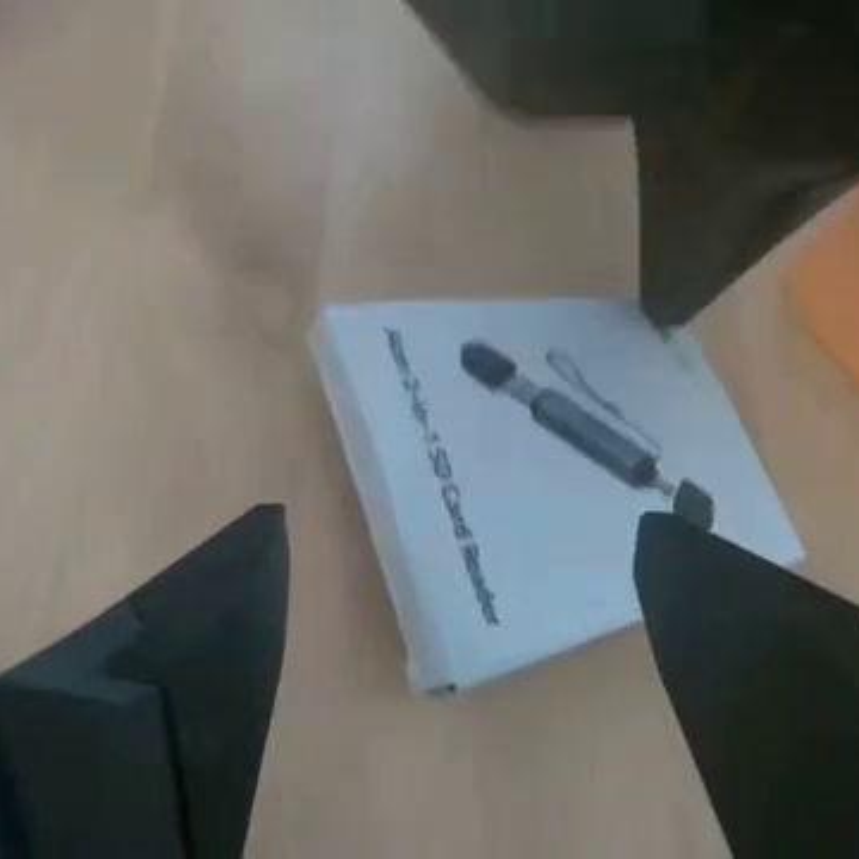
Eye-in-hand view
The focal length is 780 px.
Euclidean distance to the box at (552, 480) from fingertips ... 3 in.
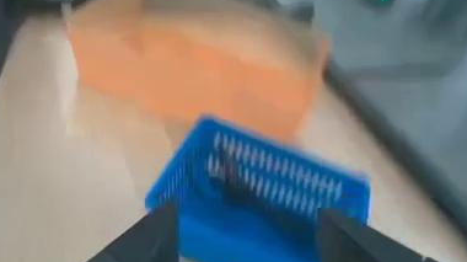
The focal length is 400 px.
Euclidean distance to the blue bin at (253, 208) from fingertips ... 10 in.
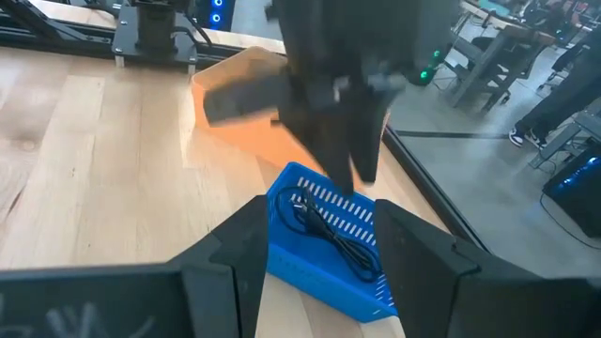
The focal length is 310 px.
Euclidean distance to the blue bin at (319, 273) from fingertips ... 6 in.
